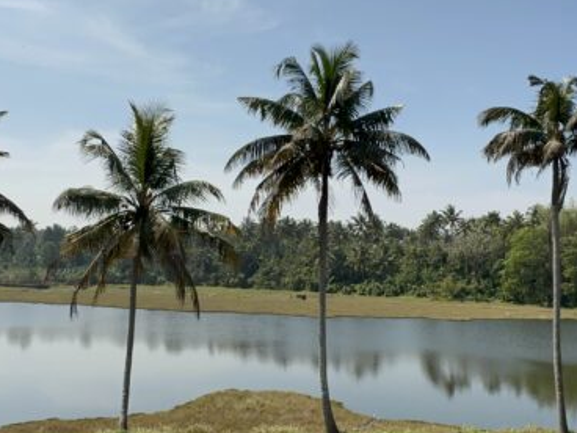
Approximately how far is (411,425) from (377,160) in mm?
10871

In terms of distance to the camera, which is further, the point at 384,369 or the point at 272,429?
the point at 384,369

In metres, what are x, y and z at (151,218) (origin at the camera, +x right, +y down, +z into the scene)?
(-4.34, 0.09, 18.10)

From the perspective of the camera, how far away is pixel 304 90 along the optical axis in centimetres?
1710

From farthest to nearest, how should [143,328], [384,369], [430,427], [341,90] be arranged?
[143,328] → [384,369] → [430,427] → [341,90]

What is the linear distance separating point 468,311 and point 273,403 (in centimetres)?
5048

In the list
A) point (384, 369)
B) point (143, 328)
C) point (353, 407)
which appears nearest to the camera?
point (353, 407)

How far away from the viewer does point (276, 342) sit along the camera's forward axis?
4484 centimetres

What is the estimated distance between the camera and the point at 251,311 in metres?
69.1

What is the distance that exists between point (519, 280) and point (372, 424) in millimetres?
62890

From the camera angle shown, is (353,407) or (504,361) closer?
(353,407)

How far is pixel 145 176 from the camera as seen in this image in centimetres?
1815

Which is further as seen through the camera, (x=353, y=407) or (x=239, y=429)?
(x=353, y=407)

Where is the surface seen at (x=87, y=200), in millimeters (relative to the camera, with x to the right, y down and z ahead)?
(-6178, -491, 17570)

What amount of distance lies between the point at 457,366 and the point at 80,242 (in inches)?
1017

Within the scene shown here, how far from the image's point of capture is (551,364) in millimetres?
35369

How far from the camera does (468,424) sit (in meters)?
22.9

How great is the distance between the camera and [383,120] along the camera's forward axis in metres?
16.9

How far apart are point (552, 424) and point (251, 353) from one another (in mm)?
21717

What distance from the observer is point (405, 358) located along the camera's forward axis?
38.3 metres

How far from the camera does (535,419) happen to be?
23445 millimetres

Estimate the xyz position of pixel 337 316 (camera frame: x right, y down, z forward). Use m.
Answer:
(5.57, 11.34, 64.94)

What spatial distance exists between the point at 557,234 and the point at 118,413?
19.4m
